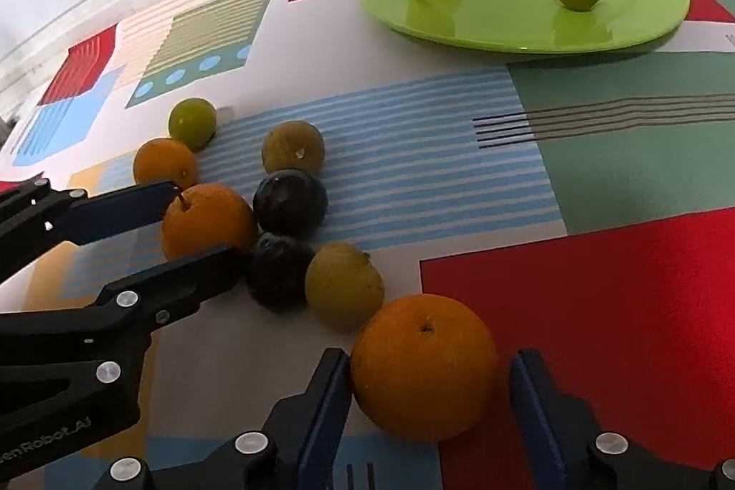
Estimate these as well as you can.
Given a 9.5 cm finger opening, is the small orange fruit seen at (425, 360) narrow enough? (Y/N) Y.
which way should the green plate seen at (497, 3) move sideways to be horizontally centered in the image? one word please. left
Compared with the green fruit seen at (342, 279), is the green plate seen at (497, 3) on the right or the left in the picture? right
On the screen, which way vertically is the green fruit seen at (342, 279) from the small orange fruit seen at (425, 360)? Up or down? up
